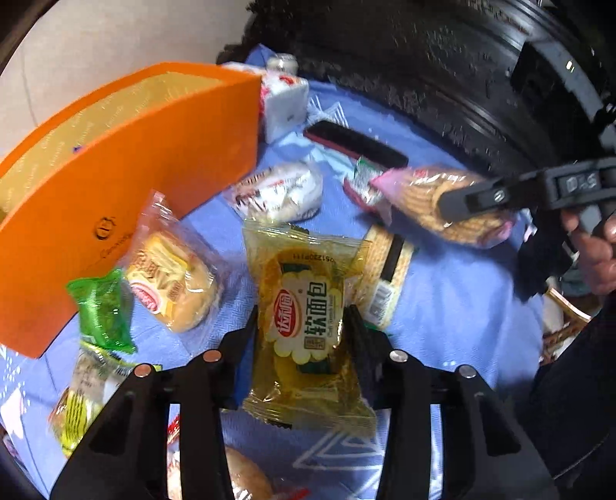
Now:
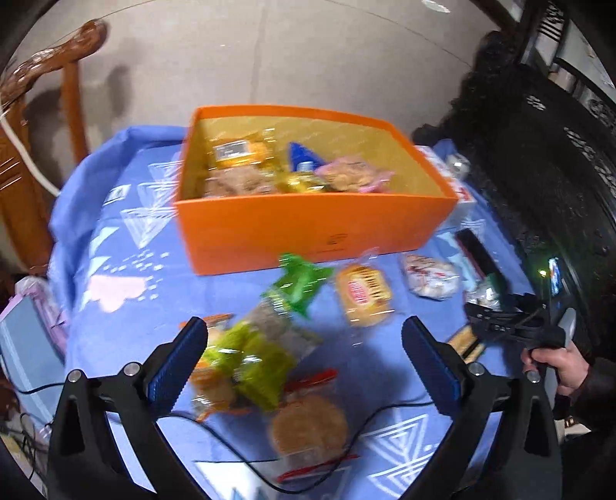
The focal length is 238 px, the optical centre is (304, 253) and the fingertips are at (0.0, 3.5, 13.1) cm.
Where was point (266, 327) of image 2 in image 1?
[87, 389]
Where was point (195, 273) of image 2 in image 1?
[35, 357]
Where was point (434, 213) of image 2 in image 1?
[232, 114]
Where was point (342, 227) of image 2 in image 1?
[98, 206]
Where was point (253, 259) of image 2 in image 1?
[56, 308]
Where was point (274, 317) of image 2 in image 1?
[89, 373]
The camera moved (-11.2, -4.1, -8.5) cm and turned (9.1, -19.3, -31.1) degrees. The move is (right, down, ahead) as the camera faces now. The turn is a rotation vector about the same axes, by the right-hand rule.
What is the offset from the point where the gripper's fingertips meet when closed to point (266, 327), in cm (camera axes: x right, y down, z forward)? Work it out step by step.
Match in image 1: (87, 389)
Lens distortion: too large to triangulate
Estimated depth ≈ 21.6 cm
Right of the camera ≈ -3.7 cm
Down from the camera ≈ 7.0 cm
Offset = (right, down, depth) - fingertips = (-3.7, 7.0, 21.6) - (0.0, 3.5, 13.1) = (-3.7, 3.5, 8.5) cm
Between the fingers? no
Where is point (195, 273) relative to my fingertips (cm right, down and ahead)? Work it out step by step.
Match in image 1: (35, 357)
Lens distortion: too large to triangulate
Estimated depth ≈ 25.0 cm
Right of the camera ≈ -12.5 cm
Down from the camera ≈ 2.3 cm
Offset = (right, down, depth) - fingertips = (-12.5, 2.3, 25.0) - (0.0, 3.5, 13.1) = (-12.5, -1.2, 11.9) cm
Between the fingers? no
